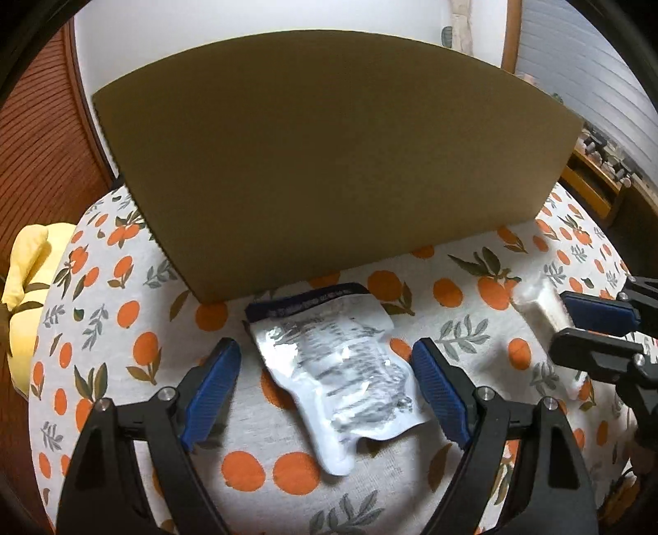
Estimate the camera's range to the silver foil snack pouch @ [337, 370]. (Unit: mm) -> Around 95 mm.
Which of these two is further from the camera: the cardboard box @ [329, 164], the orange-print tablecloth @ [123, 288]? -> That's the orange-print tablecloth.
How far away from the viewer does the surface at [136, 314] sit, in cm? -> The camera is 12.7 cm from the surface at [136, 314].
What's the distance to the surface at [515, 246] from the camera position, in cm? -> Close to 16.6 cm.
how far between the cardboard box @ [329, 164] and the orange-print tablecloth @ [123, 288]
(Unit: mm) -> approx 166 mm
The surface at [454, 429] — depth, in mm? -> I'd say 62 mm.
